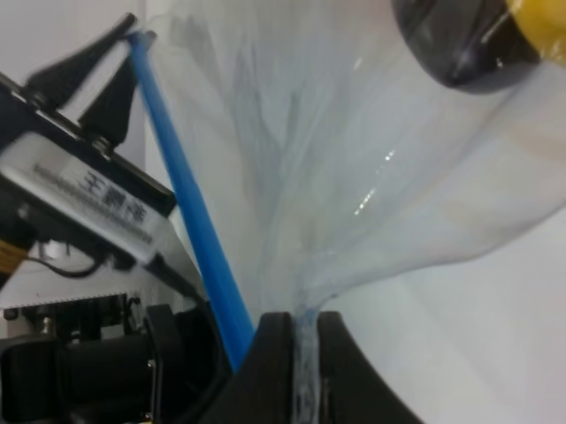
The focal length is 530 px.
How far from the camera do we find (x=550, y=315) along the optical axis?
7.15 inches

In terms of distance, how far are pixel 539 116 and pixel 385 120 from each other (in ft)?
0.29

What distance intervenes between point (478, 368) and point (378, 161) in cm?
11.1

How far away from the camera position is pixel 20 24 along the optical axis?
0.73 m

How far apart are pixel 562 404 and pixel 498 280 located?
11.8cm

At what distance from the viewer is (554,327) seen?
18.1 centimetres

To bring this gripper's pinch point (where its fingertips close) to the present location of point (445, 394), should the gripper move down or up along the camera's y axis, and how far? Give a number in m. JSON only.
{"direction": "down", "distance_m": 0.047}

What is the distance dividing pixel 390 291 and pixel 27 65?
27.69 inches

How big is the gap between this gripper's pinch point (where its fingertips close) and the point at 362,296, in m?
0.17

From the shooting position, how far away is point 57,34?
758 millimetres

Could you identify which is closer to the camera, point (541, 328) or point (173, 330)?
point (541, 328)

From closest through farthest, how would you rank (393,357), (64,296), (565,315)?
(565,315) → (393,357) → (64,296)

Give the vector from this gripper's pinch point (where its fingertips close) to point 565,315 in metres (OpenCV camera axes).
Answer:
(0.089, 0.002, 0.057)

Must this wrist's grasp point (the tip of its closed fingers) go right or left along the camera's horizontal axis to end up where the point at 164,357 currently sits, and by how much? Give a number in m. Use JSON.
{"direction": "left", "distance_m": 0.137}

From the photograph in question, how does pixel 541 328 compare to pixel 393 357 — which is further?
pixel 393 357

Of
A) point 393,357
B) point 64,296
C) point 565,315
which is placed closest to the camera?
point 565,315

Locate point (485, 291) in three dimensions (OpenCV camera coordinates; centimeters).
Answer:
(7.9, 2.9, 20.8)

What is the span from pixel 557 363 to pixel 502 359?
1.7 centimetres

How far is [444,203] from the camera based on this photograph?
23.2 cm

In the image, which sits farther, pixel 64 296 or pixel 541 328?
pixel 64 296

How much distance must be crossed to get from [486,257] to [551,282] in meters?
0.03

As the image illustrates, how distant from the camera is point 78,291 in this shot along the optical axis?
5.719 ft

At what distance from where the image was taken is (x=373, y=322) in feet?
0.91

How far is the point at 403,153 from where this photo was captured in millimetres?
256

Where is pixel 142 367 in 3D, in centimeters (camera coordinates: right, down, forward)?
(-16.0, 17.6, 62.1)

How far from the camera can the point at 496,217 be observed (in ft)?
0.68

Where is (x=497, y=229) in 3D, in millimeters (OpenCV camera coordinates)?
(83, 5, 206)
